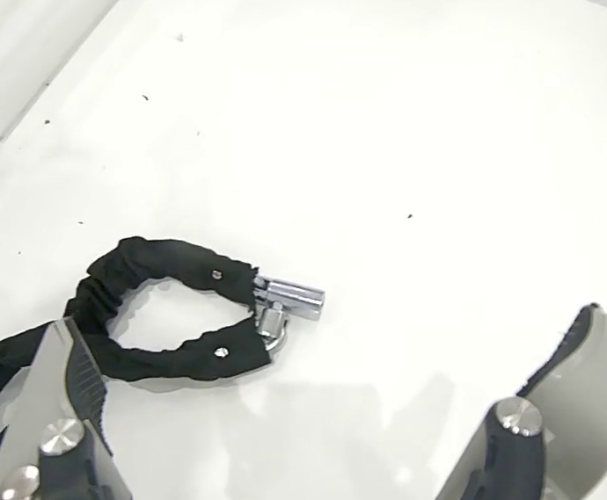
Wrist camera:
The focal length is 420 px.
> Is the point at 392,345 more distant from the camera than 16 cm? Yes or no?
yes
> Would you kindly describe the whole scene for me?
A loop covered in black fabric, with shiny metal hardware at its end, lies on a white surface dotted with a few dark specks. Two gripper fingers in grey and dark tones, with round metal fasteners, reach in from the lower left and lower right corners.
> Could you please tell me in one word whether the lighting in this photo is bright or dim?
Bright.
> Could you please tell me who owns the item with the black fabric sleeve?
I'm sorry, but I can't tell who owns it from the photo.
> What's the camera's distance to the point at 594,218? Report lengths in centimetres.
28.6 cm
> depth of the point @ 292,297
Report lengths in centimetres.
25.9 cm
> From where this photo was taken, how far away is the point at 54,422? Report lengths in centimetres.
8.4 cm
